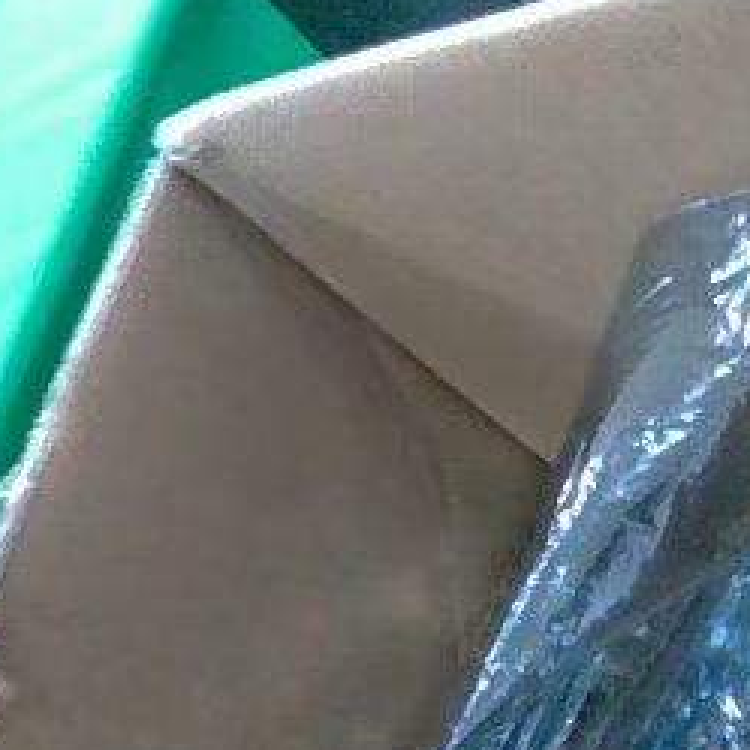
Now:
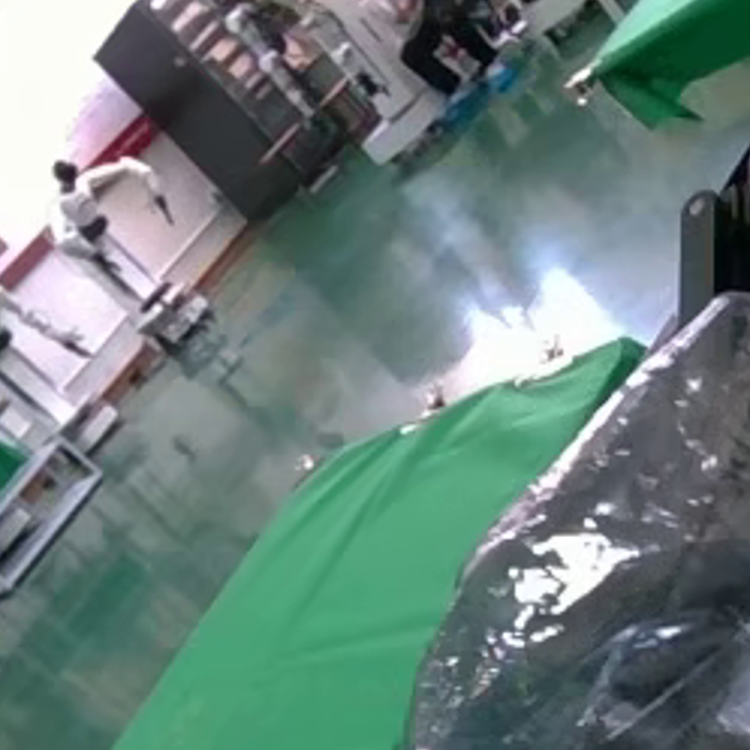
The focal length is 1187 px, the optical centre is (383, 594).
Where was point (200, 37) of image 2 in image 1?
out of view
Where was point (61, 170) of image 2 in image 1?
out of view
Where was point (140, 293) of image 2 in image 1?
out of view
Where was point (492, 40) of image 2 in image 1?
out of view
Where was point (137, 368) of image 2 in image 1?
out of view
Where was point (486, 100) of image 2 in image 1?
out of view
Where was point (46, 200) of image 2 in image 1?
out of view
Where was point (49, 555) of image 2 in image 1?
out of view
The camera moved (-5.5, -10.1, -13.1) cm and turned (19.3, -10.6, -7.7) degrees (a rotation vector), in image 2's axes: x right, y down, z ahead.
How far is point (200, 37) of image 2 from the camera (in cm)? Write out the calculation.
Match in image 1: out of view, so can't triangulate
Depth by eye ≈ 730.3 cm
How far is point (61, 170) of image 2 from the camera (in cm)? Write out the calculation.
Match in image 1: out of view, so can't triangulate
Depth by eye ≈ 748.3 cm
